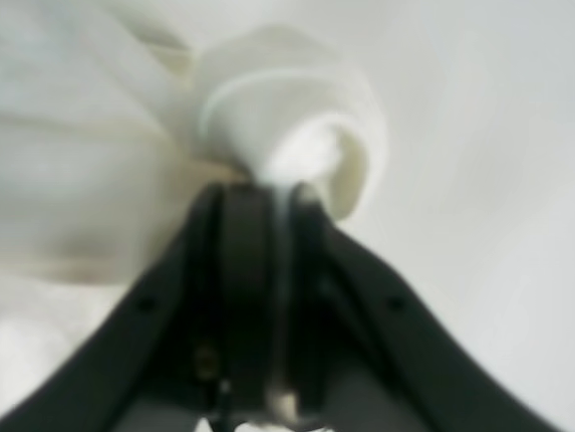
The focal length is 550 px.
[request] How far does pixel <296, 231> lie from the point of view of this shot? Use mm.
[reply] About 102 millimeters.
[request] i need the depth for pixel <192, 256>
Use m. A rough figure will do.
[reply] 0.10 meters.
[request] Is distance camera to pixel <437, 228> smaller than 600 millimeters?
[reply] yes
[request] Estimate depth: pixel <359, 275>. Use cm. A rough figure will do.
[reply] 9 centimeters from the camera.
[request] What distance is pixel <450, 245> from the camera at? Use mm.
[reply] The depth is 253 millimeters.
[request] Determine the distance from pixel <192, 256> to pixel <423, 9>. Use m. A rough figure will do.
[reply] Looks like 0.21 meters.
